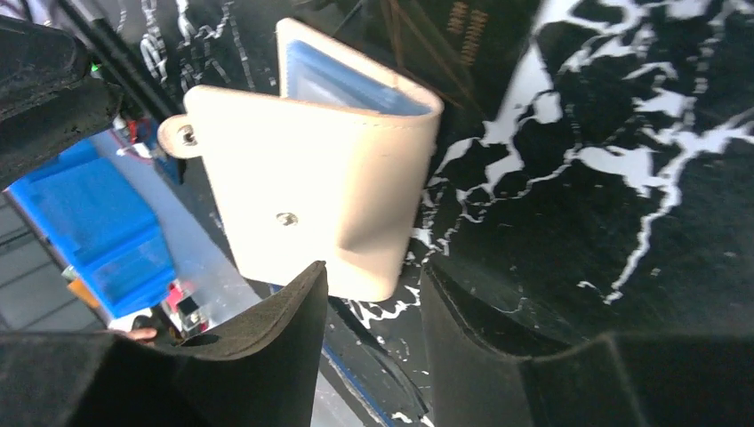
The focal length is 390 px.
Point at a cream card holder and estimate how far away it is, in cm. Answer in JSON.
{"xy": [315, 155], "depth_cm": 12.2}
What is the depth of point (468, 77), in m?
0.11
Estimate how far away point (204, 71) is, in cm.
22.1
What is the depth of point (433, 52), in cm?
11.6
